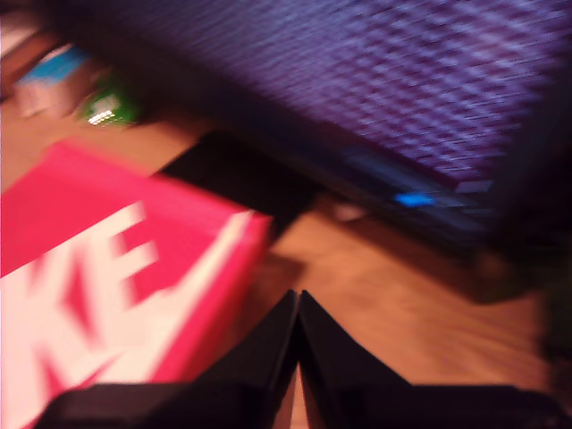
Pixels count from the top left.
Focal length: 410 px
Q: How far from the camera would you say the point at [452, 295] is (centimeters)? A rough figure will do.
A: 45
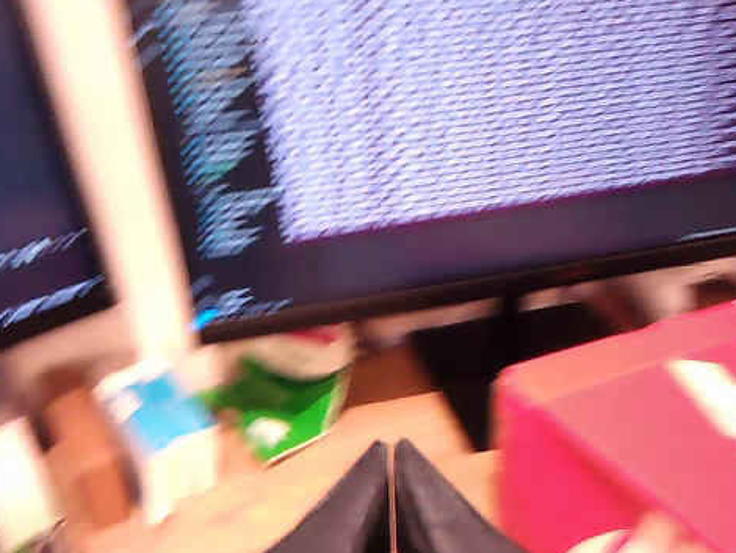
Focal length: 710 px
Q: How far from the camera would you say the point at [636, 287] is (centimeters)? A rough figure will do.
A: 68
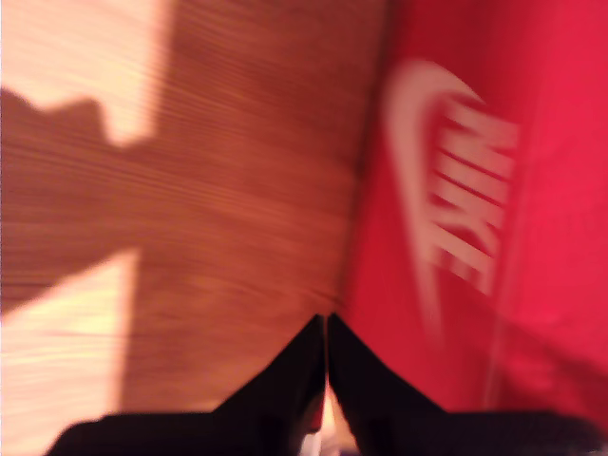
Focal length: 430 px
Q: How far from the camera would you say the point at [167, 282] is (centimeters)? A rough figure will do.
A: 21
